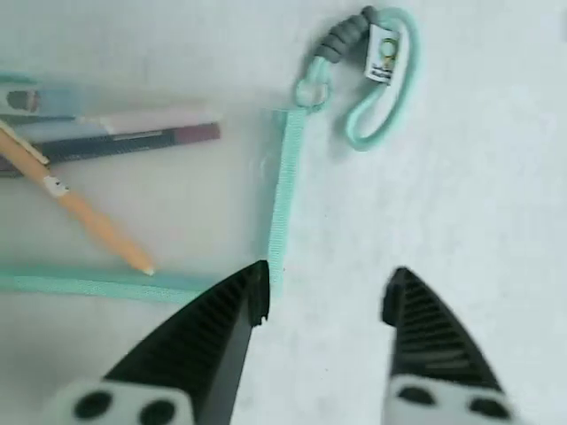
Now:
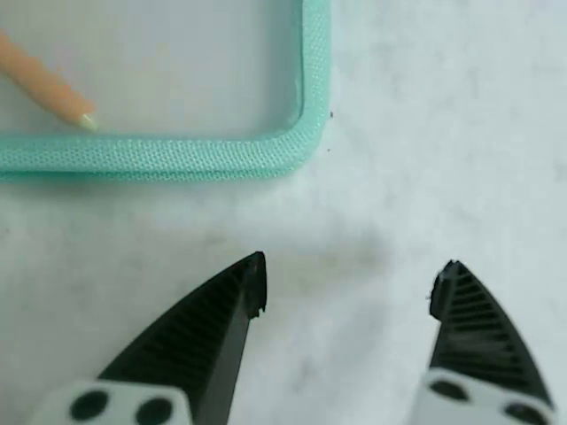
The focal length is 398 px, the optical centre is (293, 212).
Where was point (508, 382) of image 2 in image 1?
on the gripper
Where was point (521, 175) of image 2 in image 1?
hidden
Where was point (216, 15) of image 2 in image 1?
[222, 172]
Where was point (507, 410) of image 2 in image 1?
on the gripper
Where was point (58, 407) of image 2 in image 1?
on the gripper
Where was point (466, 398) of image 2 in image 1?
on the gripper
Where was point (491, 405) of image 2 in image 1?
on the gripper
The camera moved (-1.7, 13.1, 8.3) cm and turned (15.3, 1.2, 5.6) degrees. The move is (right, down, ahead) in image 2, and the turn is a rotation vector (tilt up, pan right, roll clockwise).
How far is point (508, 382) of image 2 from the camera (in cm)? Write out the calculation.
In image 1: it moves with the camera, so can't triangulate
Estimated depth ≈ 8.1 cm
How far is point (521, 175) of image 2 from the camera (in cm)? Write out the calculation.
In image 1: hidden, so can't triangulate
Estimated depth ≈ 17.0 cm
